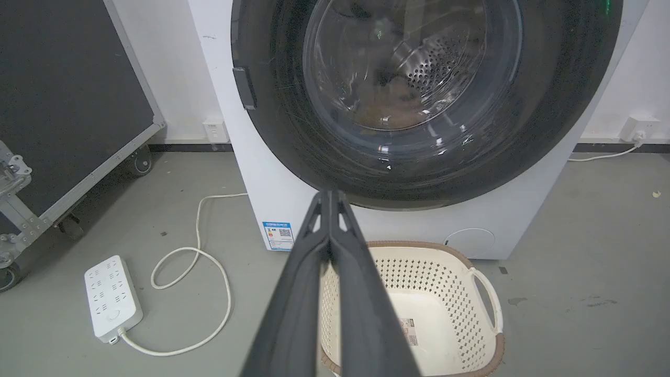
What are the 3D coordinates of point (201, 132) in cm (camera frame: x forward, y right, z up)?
(113.4, -58.5, 22.6)

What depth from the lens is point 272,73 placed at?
377 millimetres

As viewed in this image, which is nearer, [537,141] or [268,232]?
[537,141]

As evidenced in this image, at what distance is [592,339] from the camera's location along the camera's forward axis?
19.29 inches

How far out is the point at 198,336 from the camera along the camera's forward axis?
0.554 metres

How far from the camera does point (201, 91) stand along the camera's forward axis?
40.07 inches

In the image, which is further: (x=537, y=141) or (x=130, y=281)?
(x=130, y=281)

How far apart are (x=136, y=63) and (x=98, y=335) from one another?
3.031 feet

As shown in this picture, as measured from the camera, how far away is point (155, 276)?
0.683 meters

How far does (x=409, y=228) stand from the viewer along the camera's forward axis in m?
0.577

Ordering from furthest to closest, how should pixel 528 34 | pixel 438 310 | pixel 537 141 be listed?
pixel 438 310, pixel 537 141, pixel 528 34

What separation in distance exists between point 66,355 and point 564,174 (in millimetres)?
1525

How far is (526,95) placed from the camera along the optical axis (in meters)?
0.340

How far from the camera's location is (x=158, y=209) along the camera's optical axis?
89.9 cm

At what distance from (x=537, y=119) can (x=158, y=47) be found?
1170 mm

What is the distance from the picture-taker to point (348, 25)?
0.373 meters

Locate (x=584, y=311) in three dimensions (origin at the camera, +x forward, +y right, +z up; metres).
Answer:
(0.534, 0.558, -0.285)

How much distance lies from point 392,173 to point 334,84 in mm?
182

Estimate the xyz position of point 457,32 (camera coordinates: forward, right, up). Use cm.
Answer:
(36.4, 18.1, 22.0)

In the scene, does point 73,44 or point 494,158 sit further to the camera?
point 73,44

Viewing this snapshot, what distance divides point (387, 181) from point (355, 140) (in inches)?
3.75

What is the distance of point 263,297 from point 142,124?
871 mm

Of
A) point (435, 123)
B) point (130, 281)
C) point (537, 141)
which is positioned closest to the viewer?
point (537, 141)
